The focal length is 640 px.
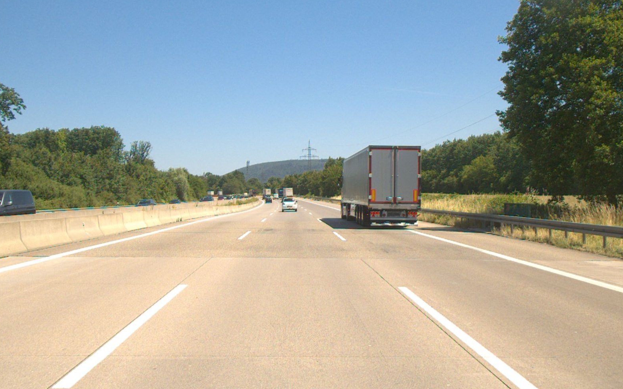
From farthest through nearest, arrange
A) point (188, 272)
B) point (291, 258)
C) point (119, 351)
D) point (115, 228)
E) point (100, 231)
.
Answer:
point (115, 228) > point (100, 231) > point (291, 258) > point (188, 272) > point (119, 351)

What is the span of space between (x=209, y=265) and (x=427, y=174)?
18.4 metres

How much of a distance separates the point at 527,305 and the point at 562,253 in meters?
9.69

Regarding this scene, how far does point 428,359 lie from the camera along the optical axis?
6242 millimetres

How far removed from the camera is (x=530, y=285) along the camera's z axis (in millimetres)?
11466

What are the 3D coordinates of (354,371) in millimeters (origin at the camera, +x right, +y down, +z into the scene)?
(368, 1446, 5497)

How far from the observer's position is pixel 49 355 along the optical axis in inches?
243

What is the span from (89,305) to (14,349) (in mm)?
2550

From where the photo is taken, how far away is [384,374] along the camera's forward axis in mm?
5583

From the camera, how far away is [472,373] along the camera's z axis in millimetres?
5641

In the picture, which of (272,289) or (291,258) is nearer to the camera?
(272,289)

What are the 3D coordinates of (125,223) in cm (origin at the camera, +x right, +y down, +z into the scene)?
(-808, 119, 2789)

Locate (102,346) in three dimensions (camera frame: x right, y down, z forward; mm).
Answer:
(-2147, 1488, 6581)

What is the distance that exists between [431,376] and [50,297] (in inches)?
252

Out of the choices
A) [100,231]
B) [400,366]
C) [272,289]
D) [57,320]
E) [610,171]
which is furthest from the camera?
[610,171]

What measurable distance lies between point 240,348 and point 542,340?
3.28 metres

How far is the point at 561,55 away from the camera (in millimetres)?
29008

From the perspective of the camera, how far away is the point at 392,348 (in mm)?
6613

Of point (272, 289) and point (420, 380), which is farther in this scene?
point (272, 289)

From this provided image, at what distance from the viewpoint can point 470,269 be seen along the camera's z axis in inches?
551

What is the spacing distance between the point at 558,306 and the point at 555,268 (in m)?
5.45

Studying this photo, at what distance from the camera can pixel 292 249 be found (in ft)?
62.1

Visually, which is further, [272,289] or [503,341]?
[272,289]
